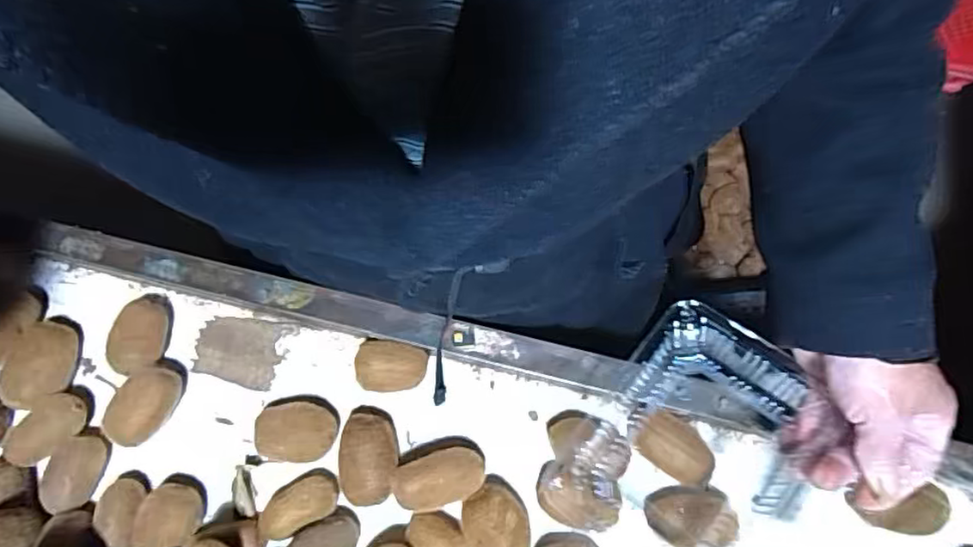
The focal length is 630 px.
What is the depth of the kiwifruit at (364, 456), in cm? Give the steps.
Opposite edges: (374, 407), (361, 506)
Actual size: about 8.0 cm
Size in pixels = sqrt((374 - 361)^2 + (506 - 407)^2) = 100 px
Depth = focal length * actual size / size in pixels = 630 * 8.0 / 100 = 50.4 cm
